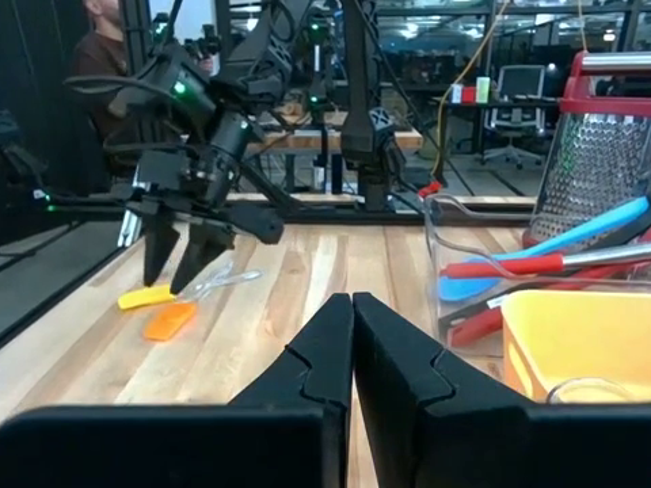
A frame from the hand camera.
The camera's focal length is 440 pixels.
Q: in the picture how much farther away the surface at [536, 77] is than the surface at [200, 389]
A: 329.8 cm
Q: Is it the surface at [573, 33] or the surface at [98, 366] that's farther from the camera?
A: the surface at [573, 33]
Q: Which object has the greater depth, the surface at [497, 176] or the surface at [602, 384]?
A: the surface at [497, 176]
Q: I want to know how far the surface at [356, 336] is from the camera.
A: 8.9 cm
